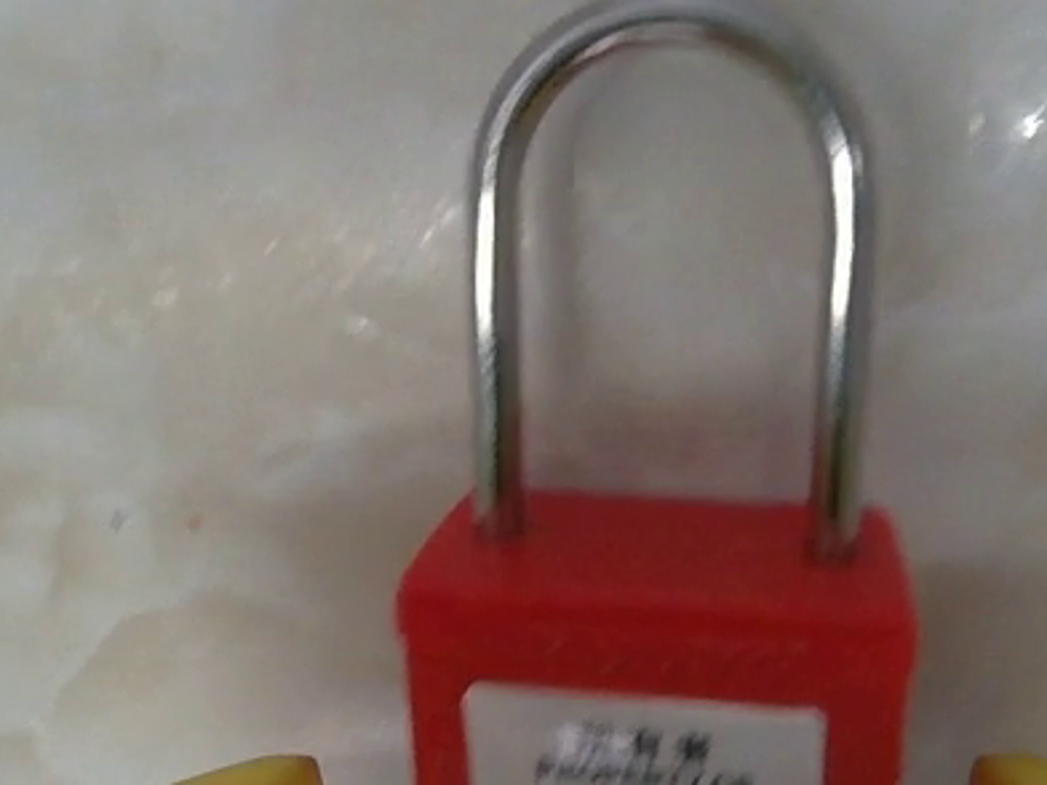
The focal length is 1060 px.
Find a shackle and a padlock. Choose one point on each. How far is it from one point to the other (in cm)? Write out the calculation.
Shackle: at (719, 14), depth ≈ 7.9 cm
Padlock: at (658, 687), depth ≈ 7.7 cm
Difference in the image plane ≈ 5.0 cm
Depth difference = 7.9 - 7.7 = 0.2 cm
Straight-line distance = √(difference in the image plane² + depth difference²) = √(5.0² + 0.2²) = 5.0 cm
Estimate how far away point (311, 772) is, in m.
0.091
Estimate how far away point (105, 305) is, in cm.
9.7
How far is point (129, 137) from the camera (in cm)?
9.2
